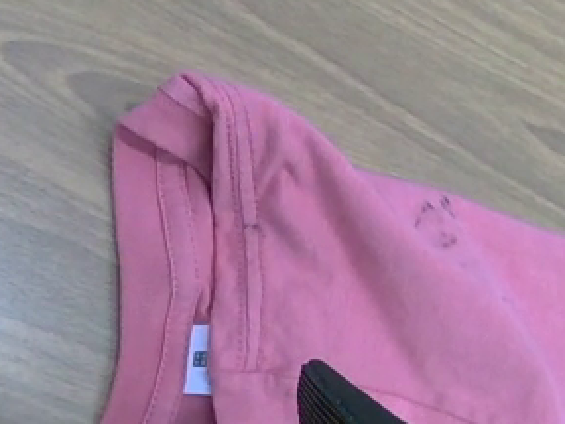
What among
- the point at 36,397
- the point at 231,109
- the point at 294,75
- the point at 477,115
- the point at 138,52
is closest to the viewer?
the point at 36,397

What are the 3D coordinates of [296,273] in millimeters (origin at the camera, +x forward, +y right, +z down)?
(284, 4, 23)

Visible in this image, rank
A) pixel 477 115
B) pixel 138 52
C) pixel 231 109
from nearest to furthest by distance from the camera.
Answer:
1. pixel 231 109
2. pixel 138 52
3. pixel 477 115

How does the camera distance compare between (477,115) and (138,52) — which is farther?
(477,115)

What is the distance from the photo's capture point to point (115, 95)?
0.286 m

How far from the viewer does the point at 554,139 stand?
37.2 cm

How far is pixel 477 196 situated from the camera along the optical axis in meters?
0.347

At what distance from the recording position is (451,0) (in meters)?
0.364

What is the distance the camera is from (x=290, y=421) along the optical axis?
0.274m

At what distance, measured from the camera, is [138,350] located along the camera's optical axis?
10.39 inches

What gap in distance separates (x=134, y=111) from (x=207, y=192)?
40mm

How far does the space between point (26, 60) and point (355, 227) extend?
0.134 meters

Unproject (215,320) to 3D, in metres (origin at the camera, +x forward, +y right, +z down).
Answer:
(0.271, -0.024, 0.038)

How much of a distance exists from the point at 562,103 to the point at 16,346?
0.268 meters

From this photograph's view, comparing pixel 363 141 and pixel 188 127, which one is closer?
pixel 188 127

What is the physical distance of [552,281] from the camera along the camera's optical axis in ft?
1.116

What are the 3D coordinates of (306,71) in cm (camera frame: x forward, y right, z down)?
(32.3, 0.8, -5.6)

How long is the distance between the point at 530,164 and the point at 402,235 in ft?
0.323

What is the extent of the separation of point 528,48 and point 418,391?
0.170 m

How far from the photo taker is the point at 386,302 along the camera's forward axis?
0.297m

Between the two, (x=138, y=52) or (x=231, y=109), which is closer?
(x=231, y=109)

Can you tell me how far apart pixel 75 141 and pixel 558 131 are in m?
0.221

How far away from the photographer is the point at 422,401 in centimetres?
30.6
